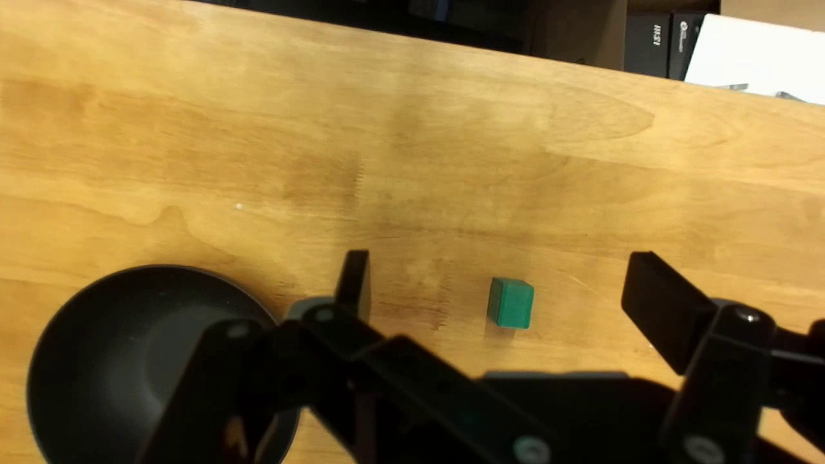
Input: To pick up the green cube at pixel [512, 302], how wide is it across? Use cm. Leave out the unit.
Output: 3.6
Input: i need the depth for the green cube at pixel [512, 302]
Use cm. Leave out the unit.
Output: 35.2
